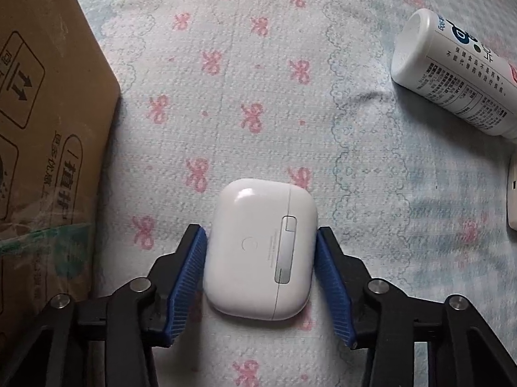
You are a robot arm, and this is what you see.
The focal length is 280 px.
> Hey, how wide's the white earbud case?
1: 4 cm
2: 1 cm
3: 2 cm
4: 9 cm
1: 4 cm
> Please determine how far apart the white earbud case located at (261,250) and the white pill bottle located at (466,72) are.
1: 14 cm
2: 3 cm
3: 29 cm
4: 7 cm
1: 14 cm
